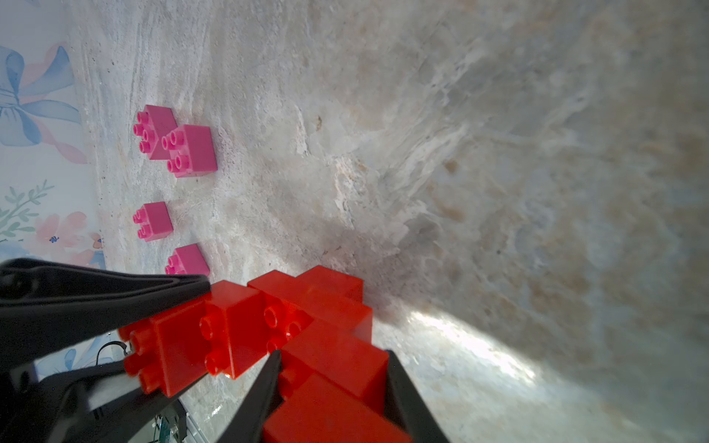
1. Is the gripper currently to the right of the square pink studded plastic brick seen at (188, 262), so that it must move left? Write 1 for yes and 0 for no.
1
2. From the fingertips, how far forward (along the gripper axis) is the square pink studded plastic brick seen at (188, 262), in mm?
123 mm
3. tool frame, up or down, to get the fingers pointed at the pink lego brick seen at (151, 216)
down
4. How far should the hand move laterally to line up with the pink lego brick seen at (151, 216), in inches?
7.7 in to the left
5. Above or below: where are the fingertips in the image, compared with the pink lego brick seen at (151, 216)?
below
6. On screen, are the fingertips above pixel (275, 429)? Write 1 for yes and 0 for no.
1
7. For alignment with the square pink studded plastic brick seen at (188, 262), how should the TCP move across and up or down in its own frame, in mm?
138 mm to the left, then 43 mm down
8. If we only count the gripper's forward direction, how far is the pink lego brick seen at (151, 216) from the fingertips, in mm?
167 mm
